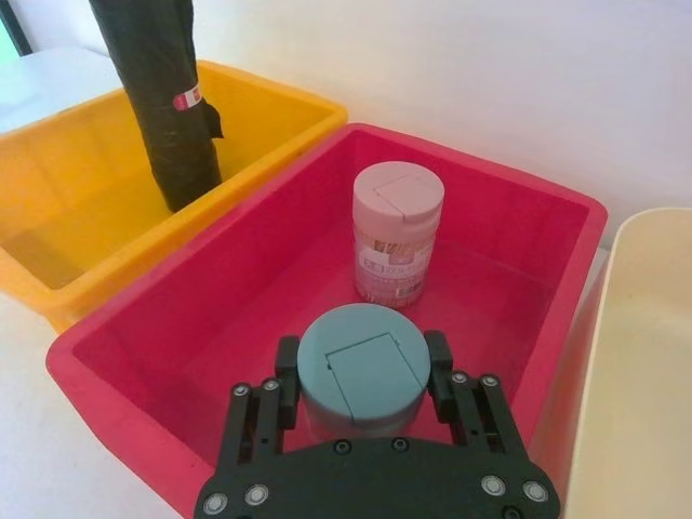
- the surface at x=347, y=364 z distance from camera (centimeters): 15.7
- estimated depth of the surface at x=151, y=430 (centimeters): 15.1
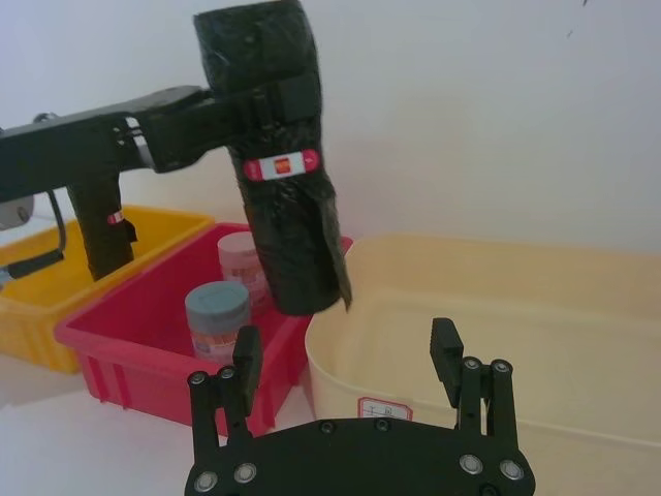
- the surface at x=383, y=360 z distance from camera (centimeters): 38.5
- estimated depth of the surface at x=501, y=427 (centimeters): 12.8
